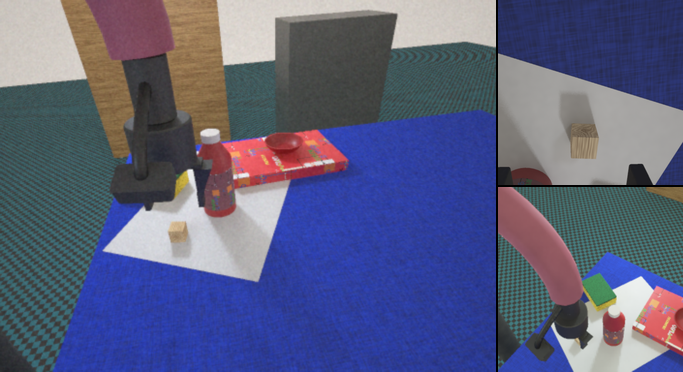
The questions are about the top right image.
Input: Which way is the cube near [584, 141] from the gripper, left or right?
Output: right
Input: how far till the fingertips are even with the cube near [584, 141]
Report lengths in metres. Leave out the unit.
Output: 0.062
